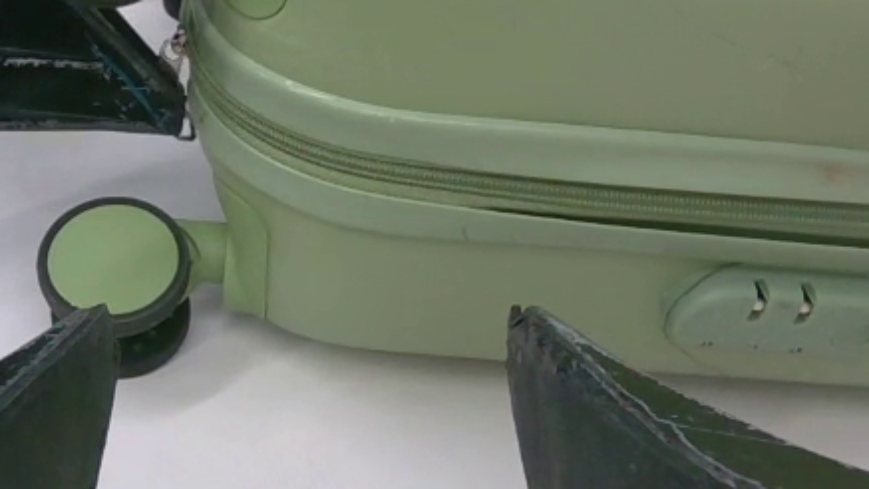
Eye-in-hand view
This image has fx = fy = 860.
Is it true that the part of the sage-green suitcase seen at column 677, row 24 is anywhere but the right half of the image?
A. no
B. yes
A
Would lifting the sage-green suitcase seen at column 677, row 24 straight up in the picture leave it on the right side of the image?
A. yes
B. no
A
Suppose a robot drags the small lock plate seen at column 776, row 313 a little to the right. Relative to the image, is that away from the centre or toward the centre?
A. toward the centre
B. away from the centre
B
